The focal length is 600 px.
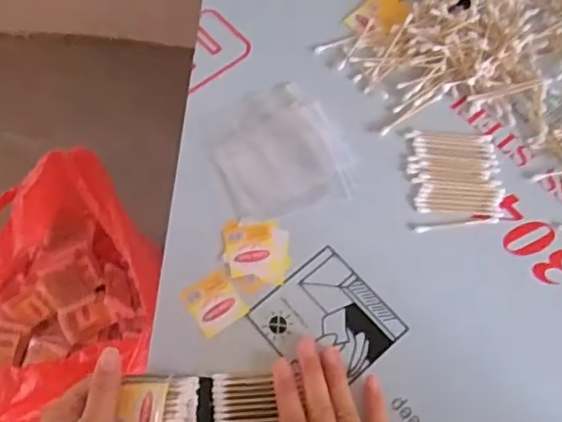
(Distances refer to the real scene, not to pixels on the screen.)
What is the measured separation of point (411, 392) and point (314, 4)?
0.380 meters

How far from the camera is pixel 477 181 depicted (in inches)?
20.65

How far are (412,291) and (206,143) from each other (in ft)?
0.716

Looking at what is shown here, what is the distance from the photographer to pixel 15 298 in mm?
883

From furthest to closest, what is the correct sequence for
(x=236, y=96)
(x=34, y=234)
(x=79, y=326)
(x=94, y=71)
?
1. (x=94, y=71)
2. (x=79, y=326)
3. (x=34, y=234)
4. (x=236, y=96)

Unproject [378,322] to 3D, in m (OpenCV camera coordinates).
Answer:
(0.076, 0.087, 0.467)

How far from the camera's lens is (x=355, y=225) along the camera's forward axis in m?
0.501

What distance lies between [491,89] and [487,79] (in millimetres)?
15

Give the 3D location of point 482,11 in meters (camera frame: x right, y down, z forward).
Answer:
(0.192, -0.190, 0.572)

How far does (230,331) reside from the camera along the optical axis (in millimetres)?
459

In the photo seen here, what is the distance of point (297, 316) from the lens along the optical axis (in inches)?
18.30

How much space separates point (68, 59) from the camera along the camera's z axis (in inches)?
44.70

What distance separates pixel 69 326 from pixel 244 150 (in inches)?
19.03

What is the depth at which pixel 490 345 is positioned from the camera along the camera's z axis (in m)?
0.481

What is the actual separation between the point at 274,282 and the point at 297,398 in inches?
3.63

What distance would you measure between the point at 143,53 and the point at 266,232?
827mm

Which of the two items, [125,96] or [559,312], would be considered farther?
[125,96]

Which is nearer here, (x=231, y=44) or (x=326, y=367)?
(x=326, y=367)

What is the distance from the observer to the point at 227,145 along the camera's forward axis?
0.528 meters

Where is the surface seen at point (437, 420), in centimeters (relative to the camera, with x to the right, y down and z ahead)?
(12.5, 16.8, 48.0)

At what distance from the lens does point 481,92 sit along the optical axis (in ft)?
1.826

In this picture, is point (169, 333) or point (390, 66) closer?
point (169, 333)

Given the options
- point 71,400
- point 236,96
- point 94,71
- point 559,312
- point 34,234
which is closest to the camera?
point 71,400
